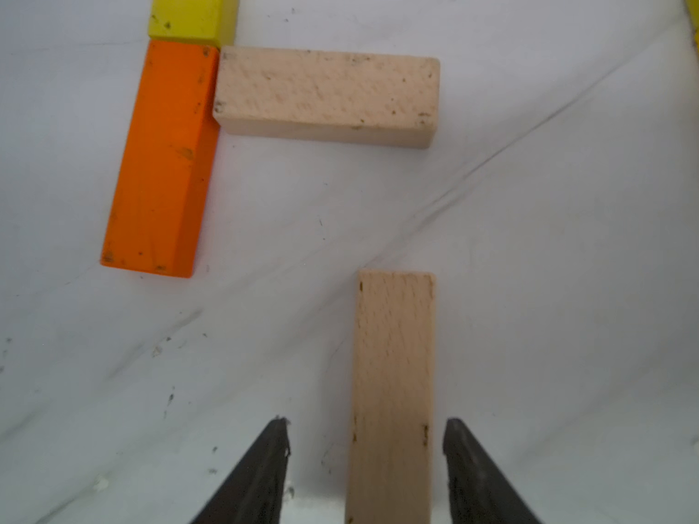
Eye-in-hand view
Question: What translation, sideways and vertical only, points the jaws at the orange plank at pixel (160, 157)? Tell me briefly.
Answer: I'd say 7.7 centimeters left and 7.0 centimeters up.

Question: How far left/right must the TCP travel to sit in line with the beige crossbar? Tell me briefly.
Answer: Should be 1.5 centimeters left.

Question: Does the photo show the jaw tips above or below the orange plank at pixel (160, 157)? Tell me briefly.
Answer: In the photo, the jaw tips are below the orange plank at pixel (160, 157).

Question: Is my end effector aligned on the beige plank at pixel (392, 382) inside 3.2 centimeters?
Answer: yes

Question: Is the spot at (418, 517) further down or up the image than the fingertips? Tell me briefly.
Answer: The spot at (418, 517) is further down in the image.

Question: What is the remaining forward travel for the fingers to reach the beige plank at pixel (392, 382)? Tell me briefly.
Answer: It's 1.3 centimeters.

